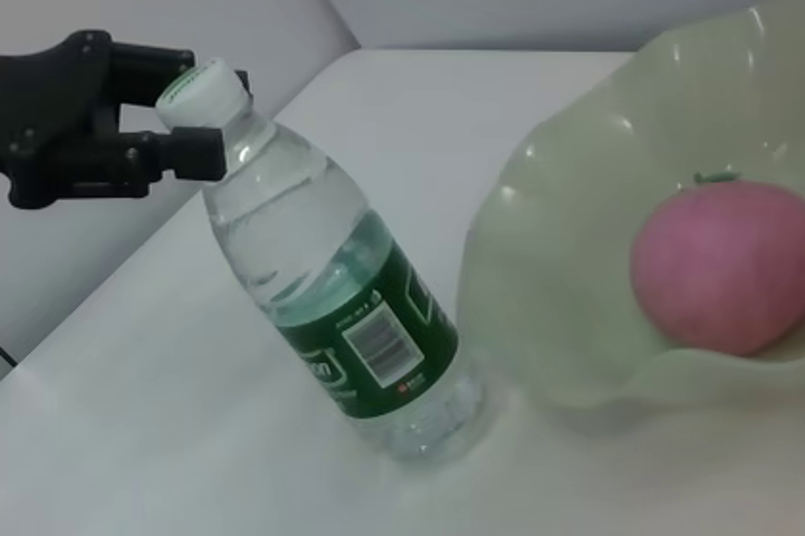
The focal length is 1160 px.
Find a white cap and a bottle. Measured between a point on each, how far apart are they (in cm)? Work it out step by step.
White cap: pixel (208, 97), depth: about 40.2 cm
Bottle: pixel (319, 262), depth: about 42.5 cm
Difference across the image: about 6.8 cm
Depth difference = 42.5 - 40.2 = 2.3 cm
Total distance = sqrt(difference across the image^2 + depth difference^2) = sqrt(6.8^2 + 2.3^2) = 7.2 cm
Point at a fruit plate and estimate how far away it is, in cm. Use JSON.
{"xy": [756, 93], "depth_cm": 48.5}
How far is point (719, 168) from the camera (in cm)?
49.5
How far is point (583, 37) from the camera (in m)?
0.674
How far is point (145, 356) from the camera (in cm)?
73.0
